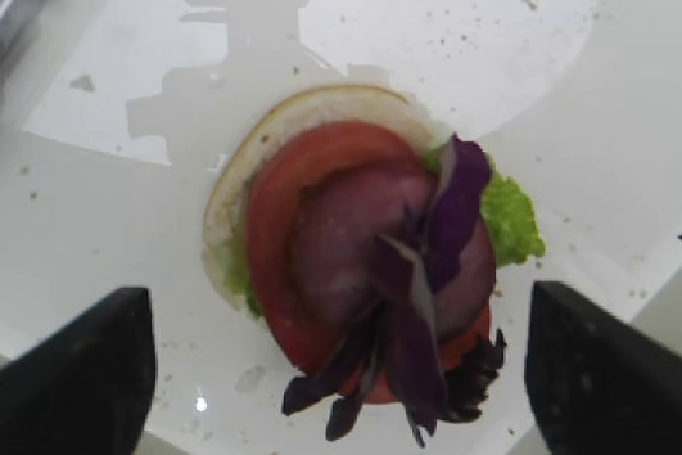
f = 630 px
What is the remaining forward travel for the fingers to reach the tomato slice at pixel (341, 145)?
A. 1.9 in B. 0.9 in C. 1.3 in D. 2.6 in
D

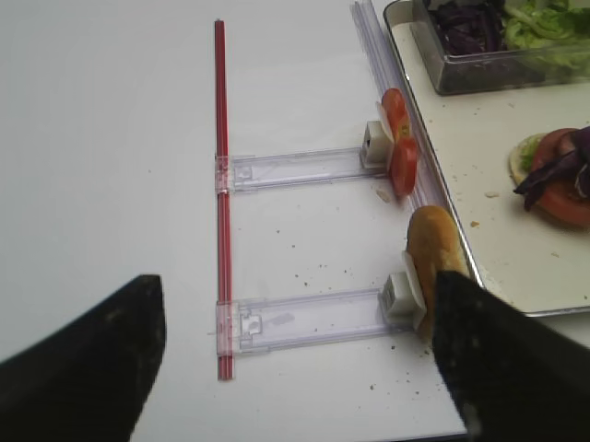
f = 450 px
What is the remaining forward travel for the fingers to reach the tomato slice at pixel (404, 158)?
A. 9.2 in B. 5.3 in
A

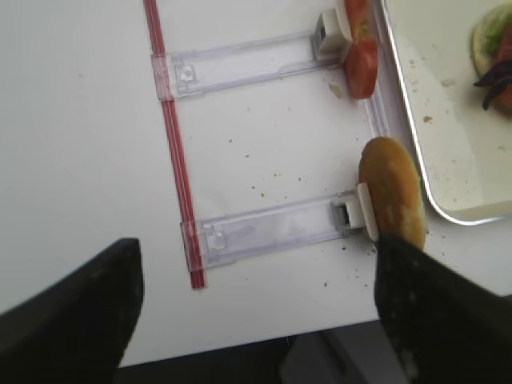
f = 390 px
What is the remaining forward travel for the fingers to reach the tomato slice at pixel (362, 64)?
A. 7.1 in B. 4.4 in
A

